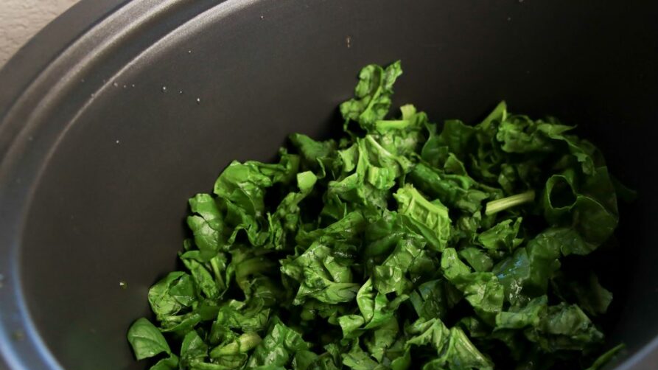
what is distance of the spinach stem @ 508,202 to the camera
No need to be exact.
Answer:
The distance from the camera to the spinach stem @ 508,202 is 44cm.
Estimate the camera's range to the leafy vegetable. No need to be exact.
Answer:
The range from the camera to the leafy vegetable is 40cm.
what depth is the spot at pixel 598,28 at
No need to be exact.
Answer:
The z-distance from the camera to the spot at pixel 598,28 is 42cm.
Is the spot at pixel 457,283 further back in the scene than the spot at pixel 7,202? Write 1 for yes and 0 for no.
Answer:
1
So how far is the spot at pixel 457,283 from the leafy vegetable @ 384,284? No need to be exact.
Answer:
The straight-line distance between the spot at pixel 457,283 and the leafy vegetable @ 384,284 is 3cm.
